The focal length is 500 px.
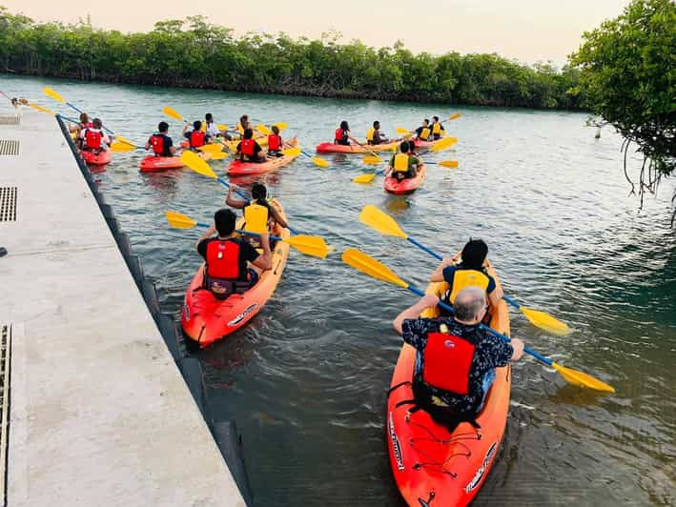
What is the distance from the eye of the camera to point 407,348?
471cm

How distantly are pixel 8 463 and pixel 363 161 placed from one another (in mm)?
13910

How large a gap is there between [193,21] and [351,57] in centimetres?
1838

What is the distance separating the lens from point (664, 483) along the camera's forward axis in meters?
4.24

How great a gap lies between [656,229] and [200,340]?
34.4ft

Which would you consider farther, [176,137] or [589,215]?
[176,137]

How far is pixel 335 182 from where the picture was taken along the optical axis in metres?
13.8

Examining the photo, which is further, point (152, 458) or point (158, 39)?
point (158, 39)

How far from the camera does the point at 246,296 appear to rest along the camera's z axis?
18.9 ft

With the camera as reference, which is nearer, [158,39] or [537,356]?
[537,356]

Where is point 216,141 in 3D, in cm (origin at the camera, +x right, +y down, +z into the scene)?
(-369, -342, 1519)

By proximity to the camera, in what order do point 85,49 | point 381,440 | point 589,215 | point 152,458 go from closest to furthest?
point 152,458 < point 381,440 < point 589,215 < point 85,49

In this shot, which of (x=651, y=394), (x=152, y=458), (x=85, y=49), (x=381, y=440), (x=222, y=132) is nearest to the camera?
(x=152, y=458)

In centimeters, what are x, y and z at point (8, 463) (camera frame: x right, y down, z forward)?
(-157, 100, 238)

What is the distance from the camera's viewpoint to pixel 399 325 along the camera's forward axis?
13.5ft

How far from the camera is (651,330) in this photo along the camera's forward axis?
6746 mm

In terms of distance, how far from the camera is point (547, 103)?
49.4 m

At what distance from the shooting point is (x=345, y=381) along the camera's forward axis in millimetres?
5250

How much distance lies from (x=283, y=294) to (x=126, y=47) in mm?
49190

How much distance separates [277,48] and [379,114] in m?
21.5

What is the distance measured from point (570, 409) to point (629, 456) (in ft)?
2.16

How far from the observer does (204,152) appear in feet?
45.1

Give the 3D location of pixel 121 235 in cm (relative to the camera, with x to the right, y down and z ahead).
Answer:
(-271, -22, 623)
